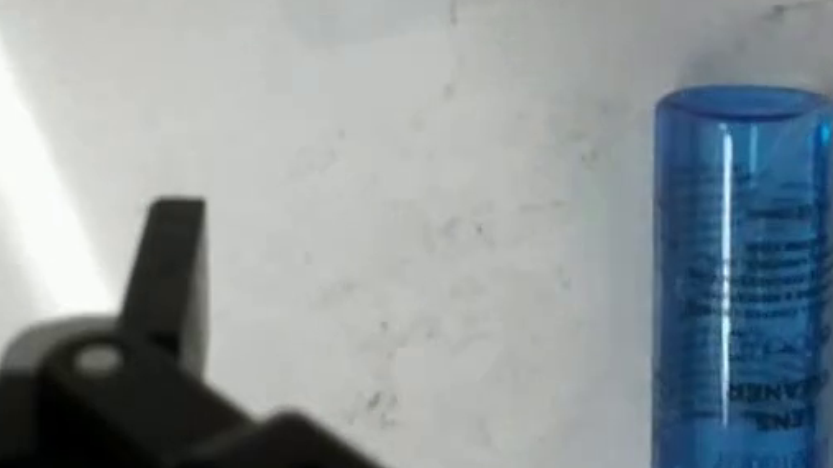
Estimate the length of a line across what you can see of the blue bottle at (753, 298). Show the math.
Physical span ≈ 3.0 cm
Edges: (656, 297), (830, 299)
Apparent span = sqrt((830 - 656)^2 + (299 - 297)^2) = 174 px
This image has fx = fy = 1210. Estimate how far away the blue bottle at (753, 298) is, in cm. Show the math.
Depth = focal length * physical span / apparent span = 1210 * 3.0 / 174 = 20.9 cm
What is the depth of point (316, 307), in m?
0.25
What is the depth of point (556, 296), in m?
0.24
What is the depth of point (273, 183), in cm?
24.7
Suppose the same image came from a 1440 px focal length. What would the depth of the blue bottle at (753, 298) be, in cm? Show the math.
Depth = focal length * physical span / apparent span = 1440 * 3.0 / 174 = 24.8 cm
